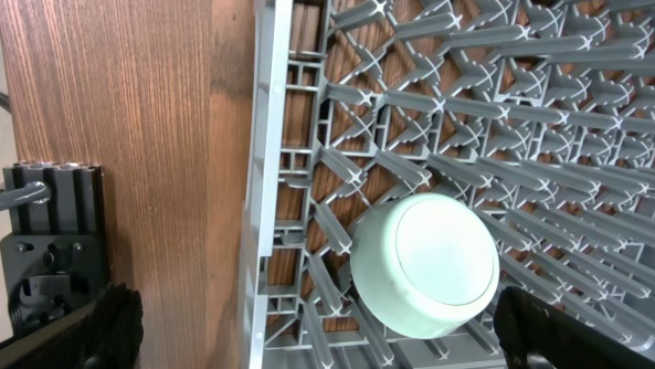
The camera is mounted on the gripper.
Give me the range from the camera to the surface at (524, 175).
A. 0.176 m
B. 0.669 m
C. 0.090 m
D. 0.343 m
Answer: D. 0.343 m
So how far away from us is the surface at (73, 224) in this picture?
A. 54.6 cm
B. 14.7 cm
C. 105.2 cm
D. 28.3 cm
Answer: D. 28.3 cm
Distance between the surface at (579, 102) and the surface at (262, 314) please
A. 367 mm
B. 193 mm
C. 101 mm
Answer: A. 367 mm
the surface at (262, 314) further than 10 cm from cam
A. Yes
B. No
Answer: A. Yes
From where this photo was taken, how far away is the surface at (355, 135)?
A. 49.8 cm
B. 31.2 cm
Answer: B. 31.2 cm
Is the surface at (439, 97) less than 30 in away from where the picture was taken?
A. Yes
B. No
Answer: A. Yes
